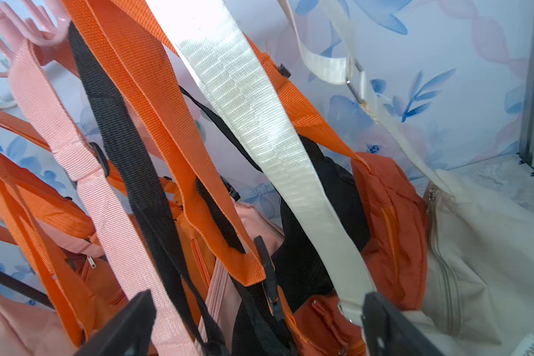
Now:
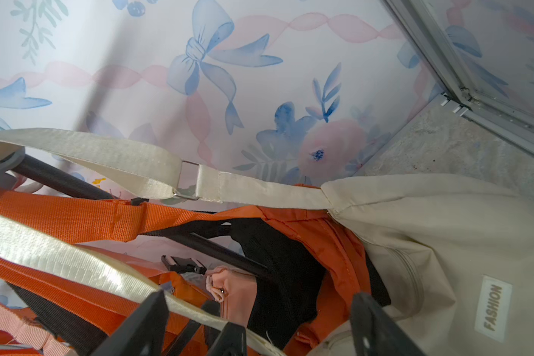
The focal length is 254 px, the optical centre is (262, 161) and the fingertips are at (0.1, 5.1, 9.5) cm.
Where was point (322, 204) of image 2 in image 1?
[436, 186]
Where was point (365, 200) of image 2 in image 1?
[487, 206]
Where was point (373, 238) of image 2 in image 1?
[441, 247]
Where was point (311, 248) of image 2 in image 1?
[397, 224]
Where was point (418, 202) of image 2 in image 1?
out of view
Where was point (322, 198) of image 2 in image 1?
[440, 181]
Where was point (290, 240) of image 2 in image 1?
[365, 207]
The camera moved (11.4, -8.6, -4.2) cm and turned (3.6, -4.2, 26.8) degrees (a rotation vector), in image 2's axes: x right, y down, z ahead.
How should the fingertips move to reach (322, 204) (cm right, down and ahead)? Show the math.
In image 1: (436, 186)
Lens distortion: small
Corrected for the turn = (436, 186) rotated by (-3.6, 4.2, -26.8) degrees = (460, 113)
Parallax in x = 460 - 322 = 138 px
Pixels from centre = 460 - 262 = 198 px
Depth = (focal length * move right - pixels from centre * move ahead) / parallax = (254 * 11.4 - 198 * (-4.2)) / 138 = (2895.6 - (-831.6)) / 138 = 3727.2 / 138 = 27.0 cm
Right of the camera ≈ 6.3 cm
Down from the camera ≈ 4.2 cm
Offset = (right, down, depth) - fingertips = (6.3, 4.2, 27.0) - (0.1, 5.1, 9.5) = (6.2, -0.9, 17.5) cm
Between the fingers? no
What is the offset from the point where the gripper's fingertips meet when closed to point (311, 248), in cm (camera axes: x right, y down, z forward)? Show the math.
In image 1: (397, 224)
Lens distortion: small
Corrected for the turn = (397, 224) rotated by (-3.6, 4.2, -26.8) degrees = (442, 167)
Parallax in x = 442 - 311 = 131 px
Pixels from centre = 442 - 262 = 180 px
Depth = (focal length * move right - pixels from centre * move ahead) / parallax = (254 * 11.4 - 180 * (-4.2)) / 131 = (2895.6 - (-756)) / 131 = 3651.6 / 131 = 27.9 cm
Right of the camera ≈ 5.3 cm
Down from the camera ≈ 8.9 cm
Offset = (right, down, depth) - fingertips = (5.3, 8.9, 27.9) - (0.1, 5.1, 9.5) = (5.2, 3.8, 18.4) cm
Between the fingers? no
